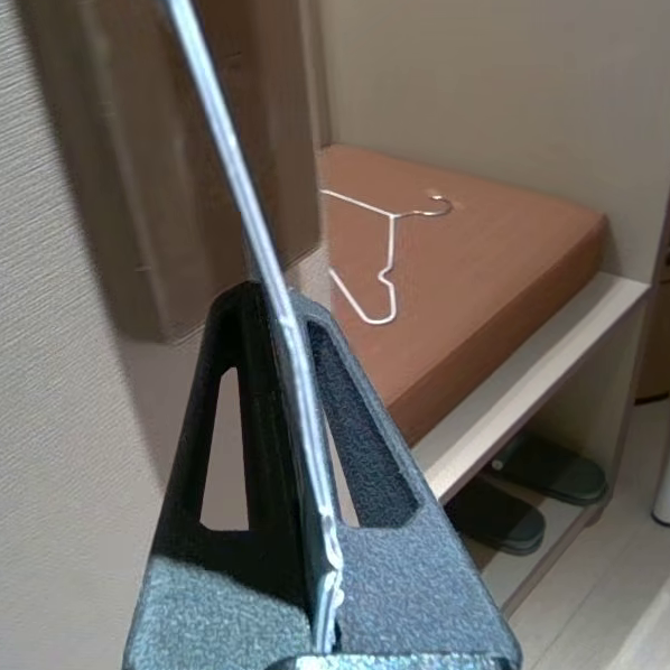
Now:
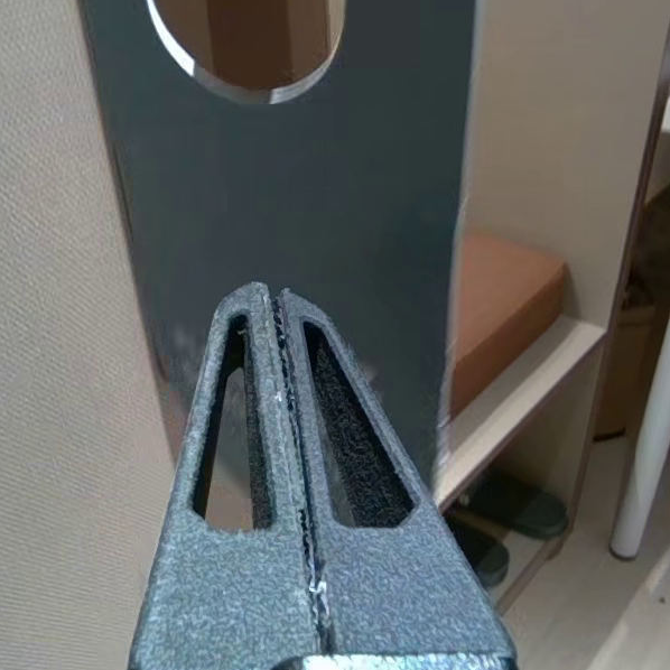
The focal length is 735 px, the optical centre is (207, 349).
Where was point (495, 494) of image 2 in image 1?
[530, 459]
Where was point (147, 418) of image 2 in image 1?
[112, 381]
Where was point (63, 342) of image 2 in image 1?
[3, 297]
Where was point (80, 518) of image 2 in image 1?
[39, 491]
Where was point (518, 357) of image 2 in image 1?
[552, 317]
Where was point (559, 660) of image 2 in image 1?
[598, 628]
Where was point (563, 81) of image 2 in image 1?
[600, 19]
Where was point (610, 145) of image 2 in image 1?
[652, 86]
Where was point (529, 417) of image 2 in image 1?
[564, 379]
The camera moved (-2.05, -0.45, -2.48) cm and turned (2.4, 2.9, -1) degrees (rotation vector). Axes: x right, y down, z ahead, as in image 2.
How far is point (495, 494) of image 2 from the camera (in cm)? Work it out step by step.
Same point in image 1: (530, 459)
Lens distortion: small
With the camera's turn undone = (530, 459) rotated by (-2.4, -2.9, 1) degrees = (486, 493)
Disparity in x = 486 − 495 = -9 px, too small to triangulate
Estimated depth ≈ 114.1 cm
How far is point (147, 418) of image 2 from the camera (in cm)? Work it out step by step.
Same point in image 1: (112, 381)
Lens distortion: small
With the camera's turn undone = (112, 381) rotated by (-2.4, -2.9, 1) degrees = (73, 410)
Disparity in x = 73 − 147 = -74 px
Pixels from centre = 73 − 207 = -134 px
Depth = (focal length × move right − pixels from centre × move ahead) ÷ disparity = (735 × (-2.05) − (-134) × (-2.48)) ÷ (-74) = (-1506.75 − 332.32) ÷ (-74) = -1839.07 ÷ (-74) = 24.9 cm
